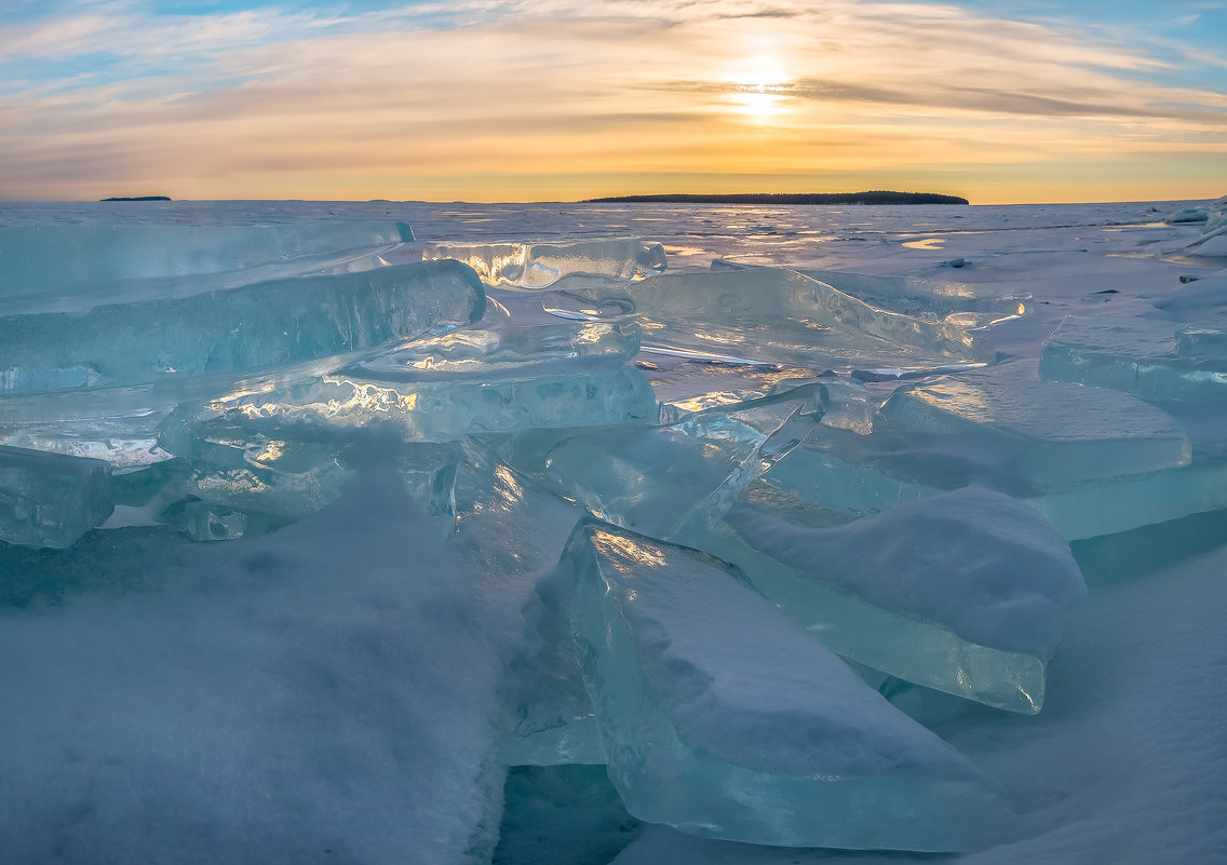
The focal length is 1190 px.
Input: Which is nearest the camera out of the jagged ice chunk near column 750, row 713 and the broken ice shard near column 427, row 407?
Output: The jagged ice chunk
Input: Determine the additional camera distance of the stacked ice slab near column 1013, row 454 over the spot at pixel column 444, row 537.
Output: Around 0.33 m
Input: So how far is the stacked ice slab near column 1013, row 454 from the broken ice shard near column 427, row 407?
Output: Around 1.27 m
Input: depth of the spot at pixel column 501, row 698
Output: Around 1.89 m
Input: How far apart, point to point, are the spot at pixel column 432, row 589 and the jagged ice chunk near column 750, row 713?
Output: Around 0.65 m
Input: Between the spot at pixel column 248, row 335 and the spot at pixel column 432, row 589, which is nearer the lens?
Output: The spot at pixel column 432, row 589
